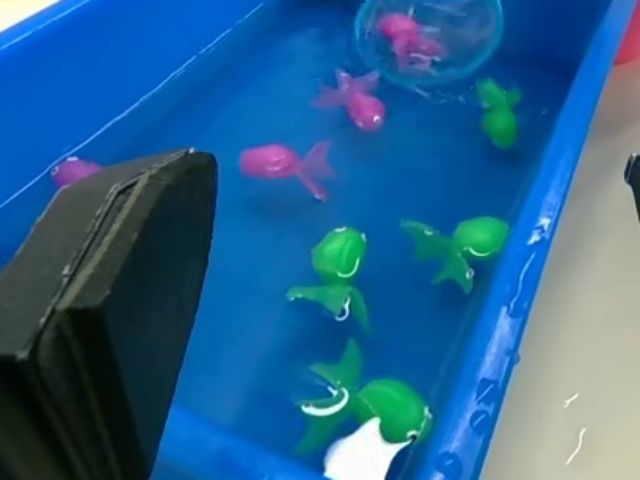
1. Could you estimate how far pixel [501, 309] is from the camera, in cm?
around 14.8 cm
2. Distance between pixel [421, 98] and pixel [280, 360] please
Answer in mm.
around 159 mm
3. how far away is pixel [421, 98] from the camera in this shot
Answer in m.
around 0.302 m
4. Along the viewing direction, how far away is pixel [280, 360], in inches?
around 8.1 in
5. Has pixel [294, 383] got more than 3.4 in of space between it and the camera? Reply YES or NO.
YES
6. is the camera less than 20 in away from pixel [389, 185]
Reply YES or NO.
YES
